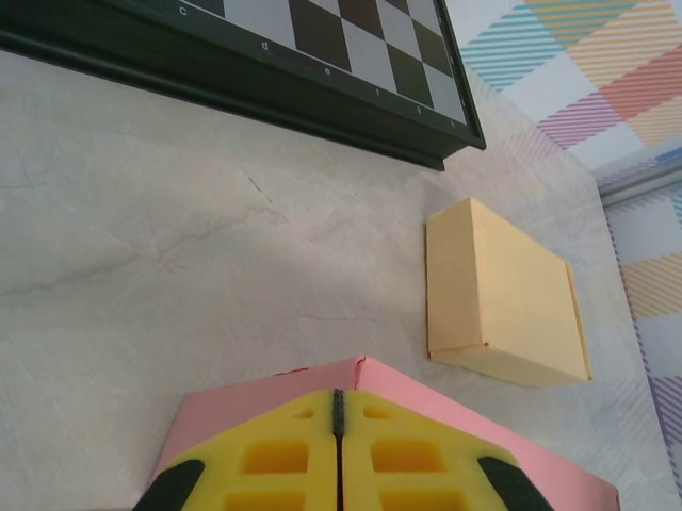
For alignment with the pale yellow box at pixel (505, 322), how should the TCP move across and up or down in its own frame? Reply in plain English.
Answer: To line the gripper up with the pale yellow box at pixel (505, 322) in its own frame, it should move 108 mm right and 82 mm down.
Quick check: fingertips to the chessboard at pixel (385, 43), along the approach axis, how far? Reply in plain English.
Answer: Along the gripper's pointing direction, the chessboard at pixel (385, 43) lies ahead of the fingertips by 241 mm.
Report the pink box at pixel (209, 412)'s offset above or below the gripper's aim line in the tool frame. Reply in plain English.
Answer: The gripper's vertical error to the pink box at pixel (209, 412), expressed in its own frame, is 41 mm down.
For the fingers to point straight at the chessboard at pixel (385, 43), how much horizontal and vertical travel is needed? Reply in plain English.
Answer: Aligning the claw with the chessboard at pixel (385, 43) in the gripper frame takes 33 mm right and 79 mm up.
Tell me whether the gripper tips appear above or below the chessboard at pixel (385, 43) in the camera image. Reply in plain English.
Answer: The gripper tips appear below the chessboard at pixel (385, 43) in the camera image.
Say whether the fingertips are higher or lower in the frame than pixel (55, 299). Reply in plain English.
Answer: In the frame, the fingertips appear lower than pixel (55, 299).
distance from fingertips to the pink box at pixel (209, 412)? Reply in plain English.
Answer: Measured from the fingertips, the pink box at pixel (209, 412) is 73 mm away.
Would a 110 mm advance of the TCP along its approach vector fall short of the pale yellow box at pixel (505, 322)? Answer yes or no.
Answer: Yes.
